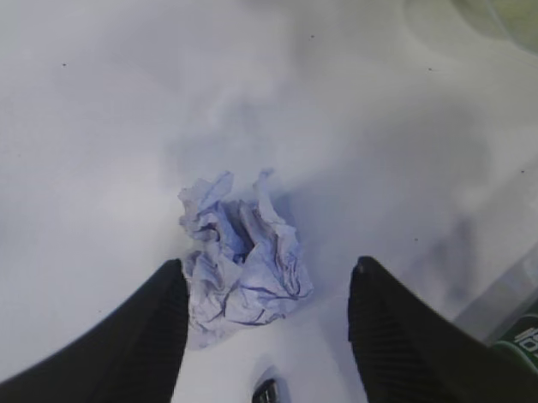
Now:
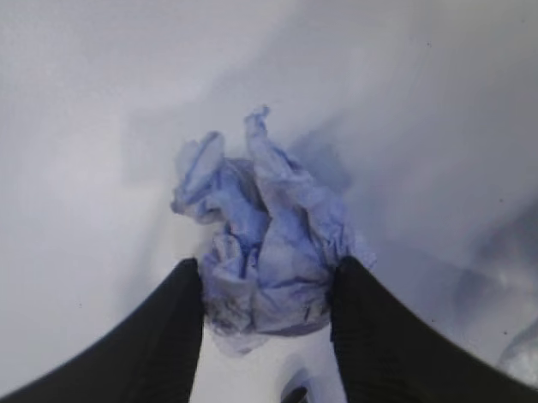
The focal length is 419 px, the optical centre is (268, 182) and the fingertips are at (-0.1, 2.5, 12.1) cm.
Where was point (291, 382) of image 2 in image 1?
[263, 376]
